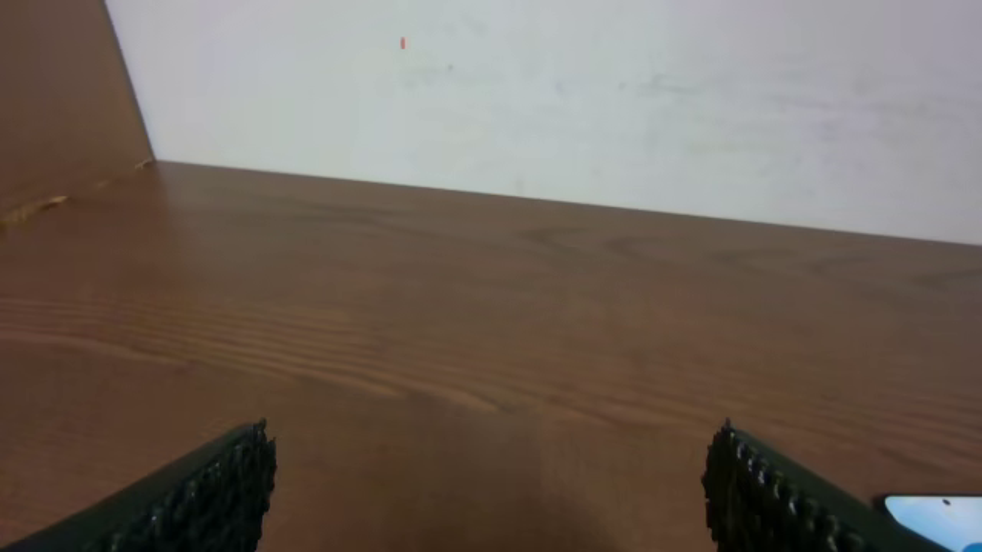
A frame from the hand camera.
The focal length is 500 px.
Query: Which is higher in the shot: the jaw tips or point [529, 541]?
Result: In the shot, the jaw tips appear higher than point [529, 541].
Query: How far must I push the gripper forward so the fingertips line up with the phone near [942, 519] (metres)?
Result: 0.108 metres from the fingertips.
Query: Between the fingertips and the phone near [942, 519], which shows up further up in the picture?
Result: In the picture, the fingertips appear further up.
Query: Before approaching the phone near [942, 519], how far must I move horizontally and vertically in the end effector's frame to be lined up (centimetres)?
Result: The gripper should go 23.7 centimetres to the right and 15.8 centimetres down.
